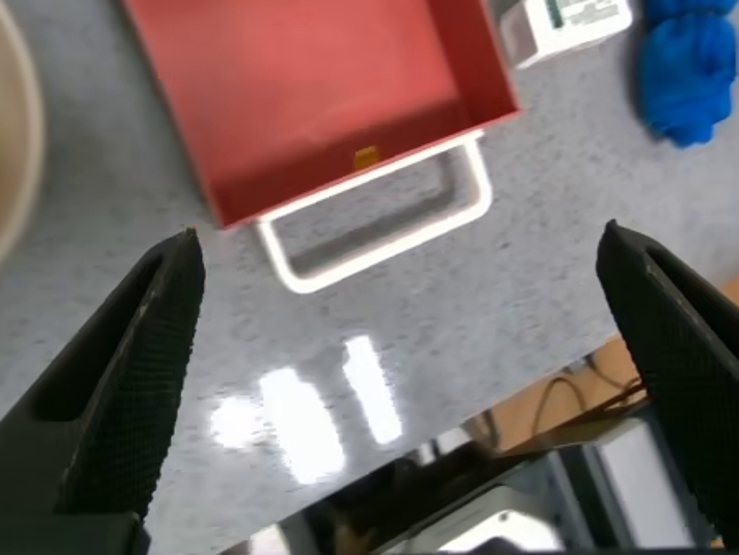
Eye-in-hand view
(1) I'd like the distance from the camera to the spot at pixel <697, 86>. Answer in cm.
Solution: Approximately 39.0 cm
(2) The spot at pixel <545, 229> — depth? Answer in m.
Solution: Approximately 0.410 m
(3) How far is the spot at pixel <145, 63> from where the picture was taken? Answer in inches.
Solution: Approximately 12.4 in
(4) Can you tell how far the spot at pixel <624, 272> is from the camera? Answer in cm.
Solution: Approximately 10.8 cm
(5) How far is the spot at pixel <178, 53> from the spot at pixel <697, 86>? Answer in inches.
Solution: Approximately 14.4 in
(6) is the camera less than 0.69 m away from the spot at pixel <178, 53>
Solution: Yes
